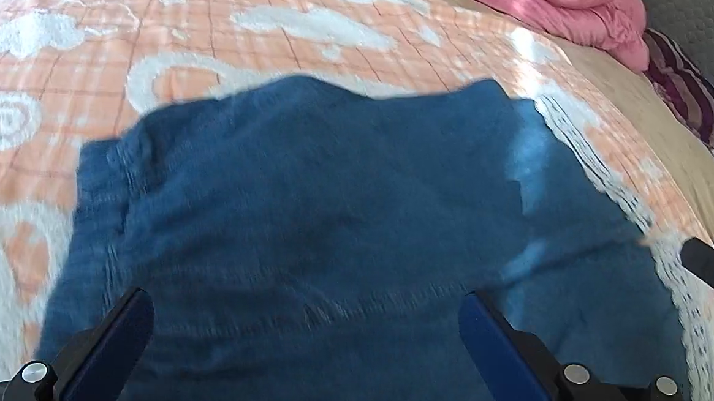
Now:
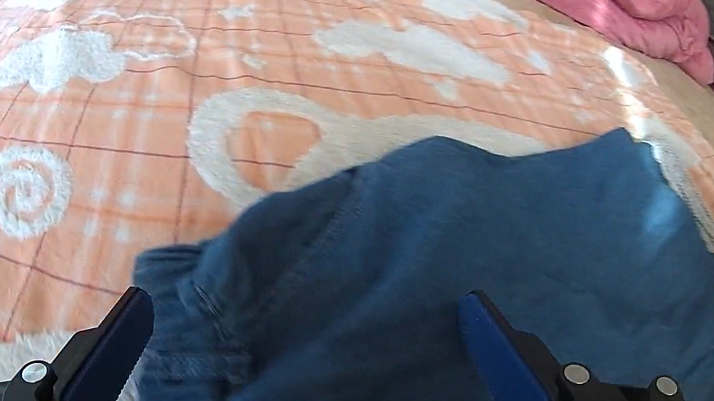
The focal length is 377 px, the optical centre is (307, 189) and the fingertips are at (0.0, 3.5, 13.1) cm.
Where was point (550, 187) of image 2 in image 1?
[408, 118]
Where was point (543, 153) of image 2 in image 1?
[409, 97]
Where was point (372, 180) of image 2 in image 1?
[240, 95]
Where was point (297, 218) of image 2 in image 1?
[185, 118]
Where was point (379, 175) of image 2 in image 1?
[246, 95]
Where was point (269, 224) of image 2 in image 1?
[165, 119]
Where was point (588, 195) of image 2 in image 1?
[446, 126]
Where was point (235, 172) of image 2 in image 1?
[155, 102]
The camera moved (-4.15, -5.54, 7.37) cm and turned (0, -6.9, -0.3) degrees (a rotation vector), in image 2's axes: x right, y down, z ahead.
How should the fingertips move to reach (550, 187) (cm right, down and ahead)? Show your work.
Match in image 1: (408, 118)
Lens distortion: too large to triangulate
Depth ≈ 20.4 cm
Right of the camera ≈ 15.4 cm
Down from the camera ≈ -0.2 cm
From the fingertips = (right, down, depth) − fingertips = (15.4, -0.2, 20.4) − (0.0, 3.5, 13.1) = (15.4, -3.7, 7.3) cm
Between the fingers? no
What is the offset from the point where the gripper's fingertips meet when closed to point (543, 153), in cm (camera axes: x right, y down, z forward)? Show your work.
Match in image 1: (409, 97)
Lens distortion: too large to triangulate
Depth ≈ 22.9 cm
Right of the camera ≈ 16.8 cm
Down from the camera ≈ -2.6 cm
From the fingertips = (right, down, depth) − fingertips = (16.8, -2.6, 22.9) − (0.0, 3.5, 13.1) = (16.8, -6.1, 9.8) cm
Between the fingers? no
